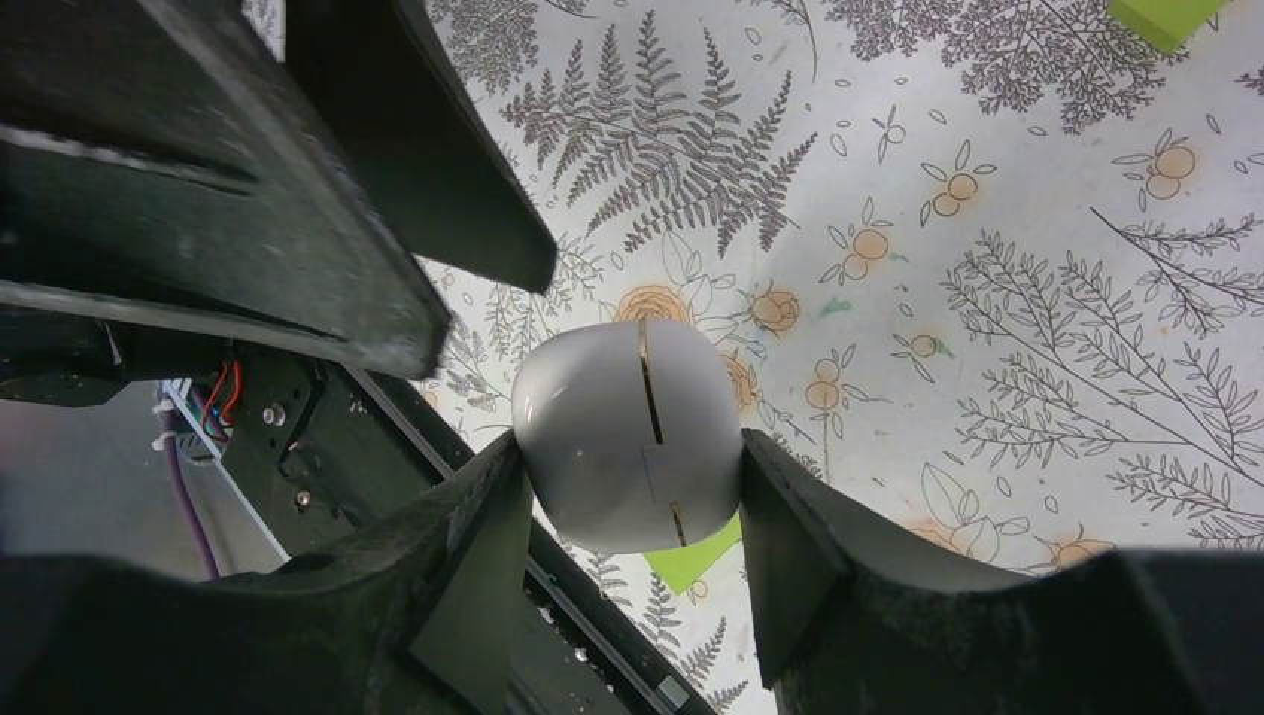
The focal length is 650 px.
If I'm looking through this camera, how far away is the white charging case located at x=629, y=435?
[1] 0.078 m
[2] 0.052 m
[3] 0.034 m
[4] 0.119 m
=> 4
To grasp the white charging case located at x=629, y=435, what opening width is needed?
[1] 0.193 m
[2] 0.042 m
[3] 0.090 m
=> 2
